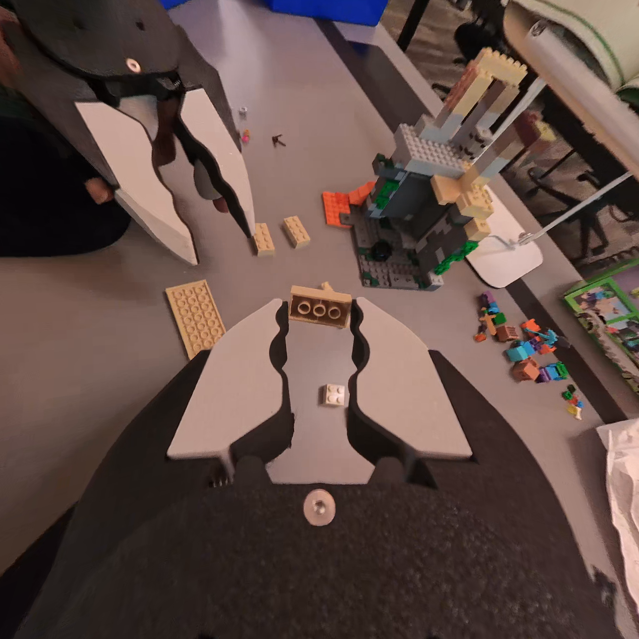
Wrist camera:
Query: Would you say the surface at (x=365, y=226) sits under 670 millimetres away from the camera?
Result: Yep
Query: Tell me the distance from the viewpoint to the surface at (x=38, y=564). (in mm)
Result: 134 millimetres
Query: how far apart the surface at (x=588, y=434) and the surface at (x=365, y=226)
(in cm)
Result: 35.5 centimetres
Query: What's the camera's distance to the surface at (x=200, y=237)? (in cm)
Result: 25.4 centimetres
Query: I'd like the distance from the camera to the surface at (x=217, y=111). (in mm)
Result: 177 millimetres
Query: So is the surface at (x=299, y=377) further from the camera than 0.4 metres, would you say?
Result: Nope
